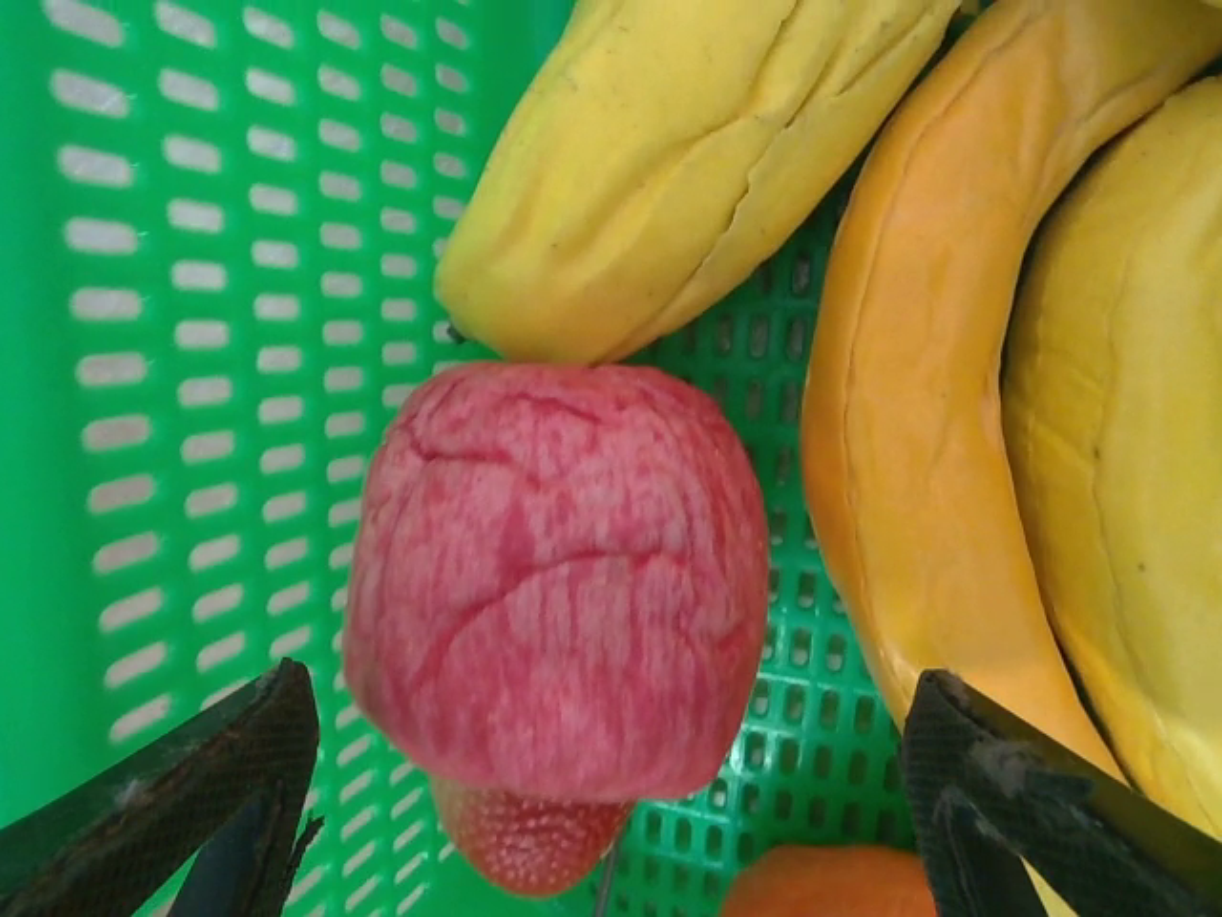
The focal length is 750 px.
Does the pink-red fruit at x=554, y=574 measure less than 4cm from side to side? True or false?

false

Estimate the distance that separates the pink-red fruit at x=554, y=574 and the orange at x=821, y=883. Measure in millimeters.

90mm

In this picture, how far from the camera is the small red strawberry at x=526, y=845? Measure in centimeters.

11.6cm

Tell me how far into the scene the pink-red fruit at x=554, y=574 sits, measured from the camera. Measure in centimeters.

9.0cm

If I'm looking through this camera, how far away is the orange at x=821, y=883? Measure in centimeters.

13.6cm

